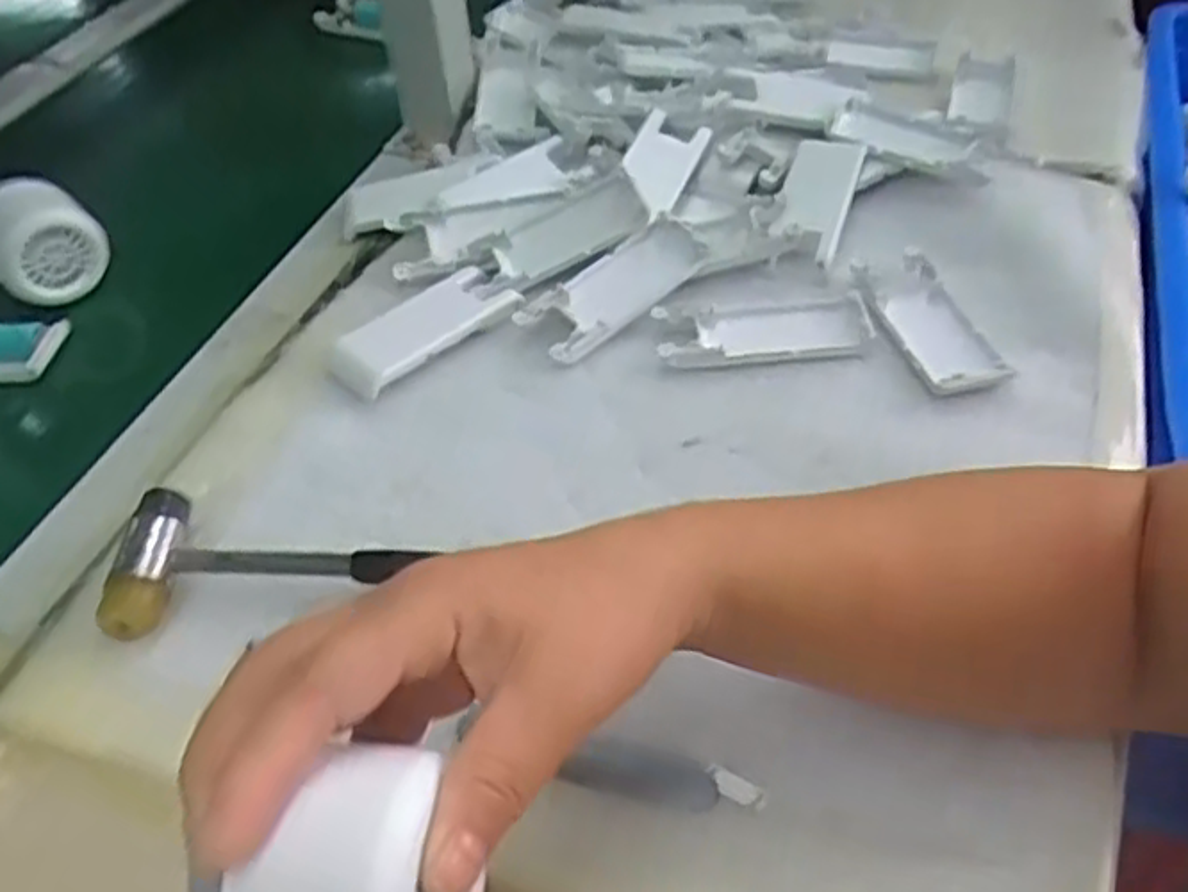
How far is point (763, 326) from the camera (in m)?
0.51
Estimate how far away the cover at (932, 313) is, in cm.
50.9
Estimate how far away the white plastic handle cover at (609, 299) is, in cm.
53.2
